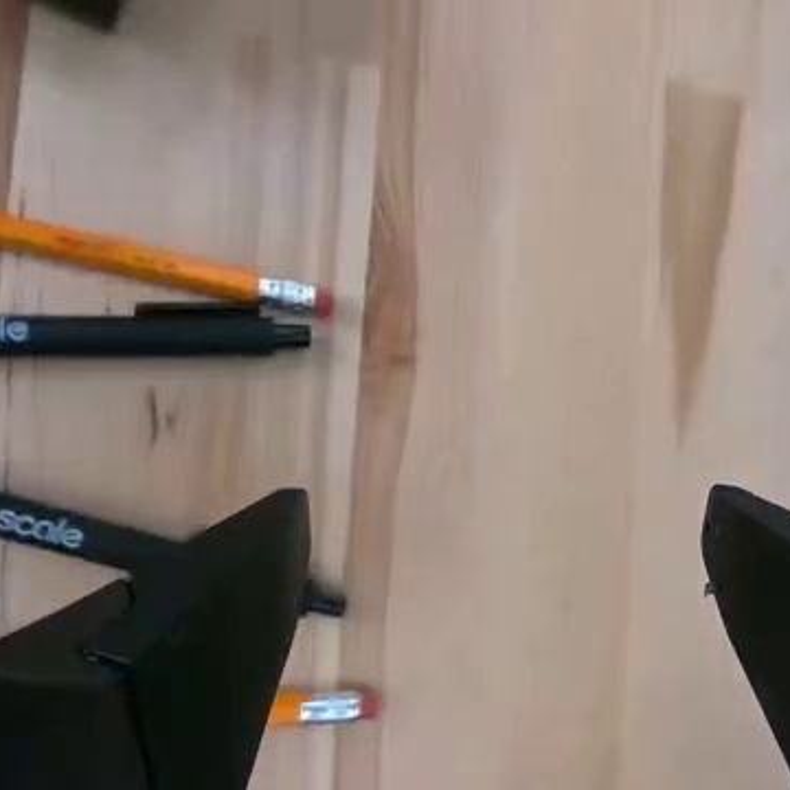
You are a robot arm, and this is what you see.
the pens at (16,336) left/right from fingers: Left 11.1 cm.
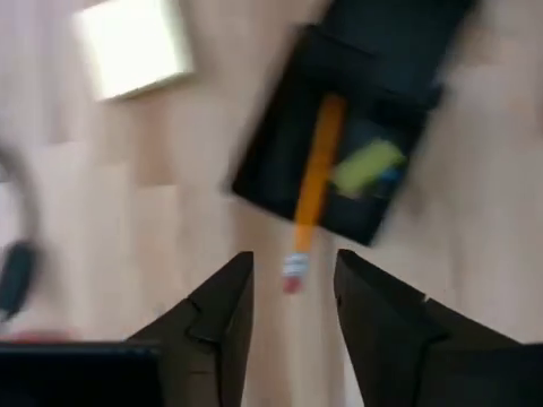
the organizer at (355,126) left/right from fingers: Right 5.9 cm.
